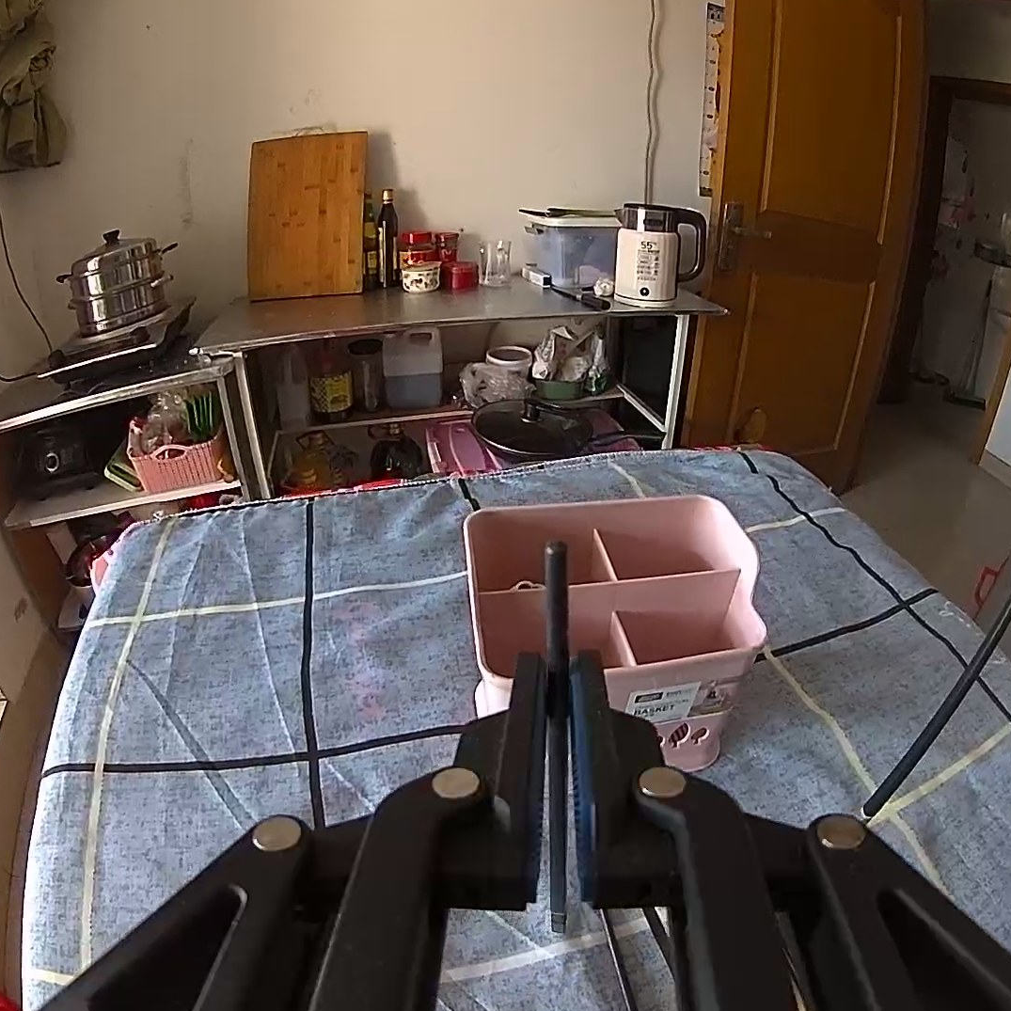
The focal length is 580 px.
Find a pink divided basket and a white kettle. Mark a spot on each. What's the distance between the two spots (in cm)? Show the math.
Pink divided basket: at (695, 600), depth ≈ 31.2 cm
White kettle: at (648, 243), depth ≈ 117.2 cm
Difference across the image ≈ 67.1 cm
Depth difference = 117.2 - 31.2 = 86.0 cm
Total distance = sqrt(difference across the image^2 + depth difference^2) = sqrt(67.1^2 + 86.0^2) = 109.1 cm
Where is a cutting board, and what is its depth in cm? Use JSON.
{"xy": [304, 180], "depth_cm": 117.8}
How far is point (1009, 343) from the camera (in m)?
2.057
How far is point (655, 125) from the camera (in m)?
1.411
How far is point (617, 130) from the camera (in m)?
1.391
